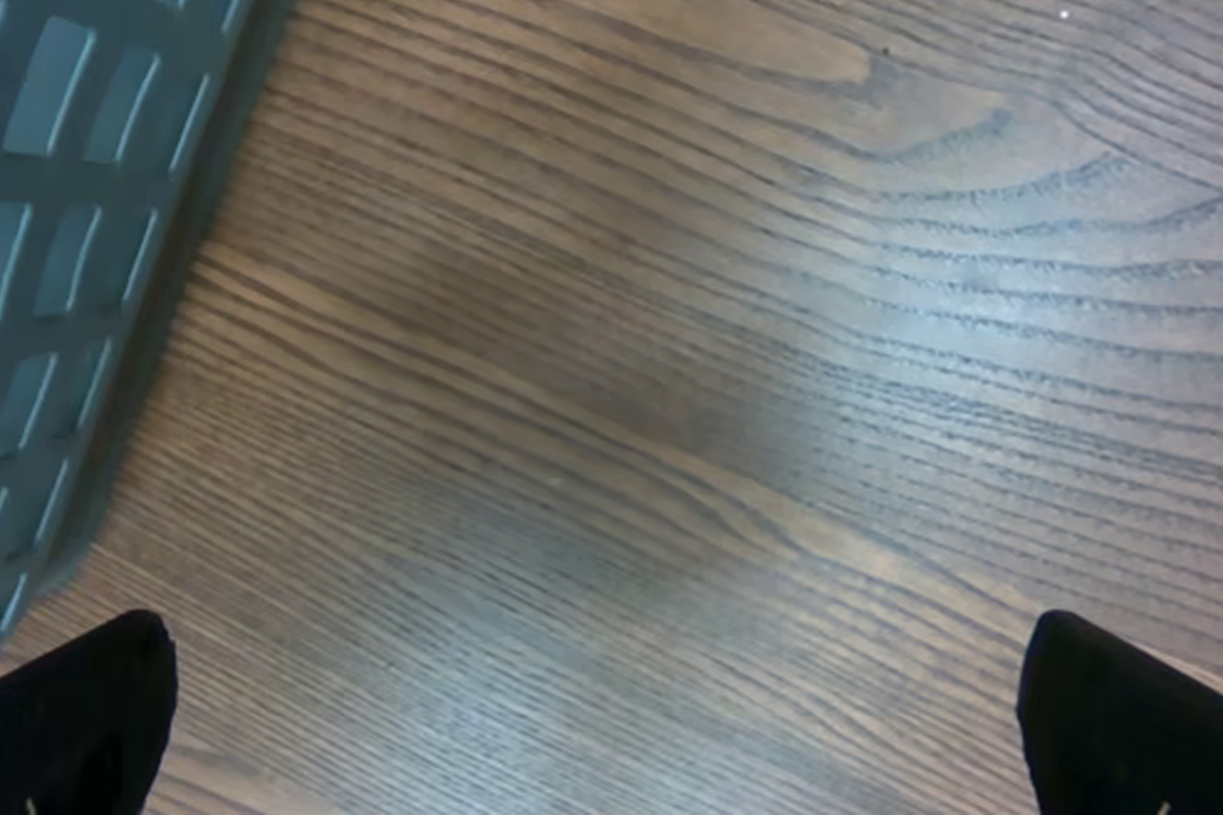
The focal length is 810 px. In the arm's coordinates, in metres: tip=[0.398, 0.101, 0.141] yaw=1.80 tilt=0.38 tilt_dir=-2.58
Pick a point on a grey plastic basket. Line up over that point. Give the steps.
Grey plastic basket: pixel (28, 63)
Spot straight below the gripper: (647, 436)
Gap right in the picture ≈ -0.108 m
Gap up in the picture ≈ 0.084 m
Picture right, in the arm's axes = (cos(yaw), sin(yaw)) = (cos(1.80), sin(1.80)) = (-0.227, 0.974)
Picture up, in the arm's axes = (-sin(yaw), cos(yaw)) = (-0.974, -0.227)
Move = gap right * picture right + gap up * picture up = -0.108 * (-0.227, 0.974) + 0.084 * (-0.974, -0.227) = (-0.057, -0.124) m
New position = tip + move = (0.398, 0.101) + (-0.057, -0.124) = (0.341, -0.023) m
Distance to move = sqrt((-0.057)^2 + (-0.124)^2) = 0.136 m
Already lined up (within 0.02 m)? 0.136 >= 0.02, so no
